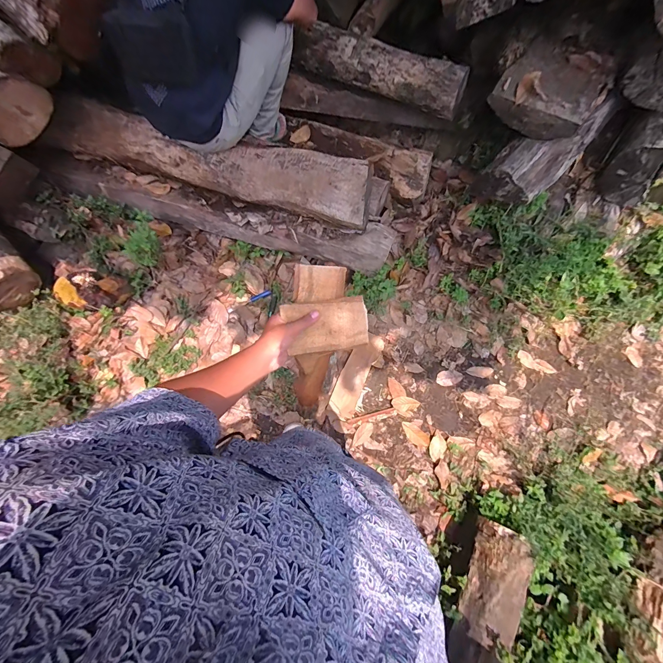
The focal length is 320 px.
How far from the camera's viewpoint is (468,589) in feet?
3.400

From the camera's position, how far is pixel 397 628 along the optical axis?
0.242 m

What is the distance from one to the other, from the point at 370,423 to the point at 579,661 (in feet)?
3.144

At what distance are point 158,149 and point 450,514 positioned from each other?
1.878 meters

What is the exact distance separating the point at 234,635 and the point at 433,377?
1.422 metres

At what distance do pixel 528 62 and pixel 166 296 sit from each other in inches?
68.95

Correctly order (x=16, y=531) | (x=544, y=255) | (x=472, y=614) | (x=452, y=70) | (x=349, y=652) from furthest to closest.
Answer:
(x=544, y=255) → (x=452, y=70) → (x=472, y=614) → (x=349, y=652) → (x=16, y=531)

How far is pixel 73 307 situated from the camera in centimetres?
145.6

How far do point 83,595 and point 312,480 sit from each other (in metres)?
0.183

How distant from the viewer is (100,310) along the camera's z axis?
1.458 m

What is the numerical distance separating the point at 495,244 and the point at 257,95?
46.51 inches

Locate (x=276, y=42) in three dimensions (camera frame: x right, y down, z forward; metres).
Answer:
(-0.189, -0.996, 1.099)

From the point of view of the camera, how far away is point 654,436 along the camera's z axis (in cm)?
138.3

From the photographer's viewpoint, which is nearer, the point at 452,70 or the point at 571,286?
the point at 452,70

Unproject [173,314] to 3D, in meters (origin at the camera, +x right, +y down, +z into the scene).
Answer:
(-0.759, -0.080, 1.537)

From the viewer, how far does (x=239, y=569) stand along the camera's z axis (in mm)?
176

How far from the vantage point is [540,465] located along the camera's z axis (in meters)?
1.295

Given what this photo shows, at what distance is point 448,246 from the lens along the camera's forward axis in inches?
61.72

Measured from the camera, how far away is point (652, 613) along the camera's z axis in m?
1.041

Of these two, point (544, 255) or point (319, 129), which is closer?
point (544, 255)

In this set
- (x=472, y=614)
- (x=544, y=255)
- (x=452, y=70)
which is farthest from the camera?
(x=544, y=255)

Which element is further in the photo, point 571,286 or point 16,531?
point 571,286

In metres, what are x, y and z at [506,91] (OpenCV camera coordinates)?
(0.629, -0.863, 1.146)
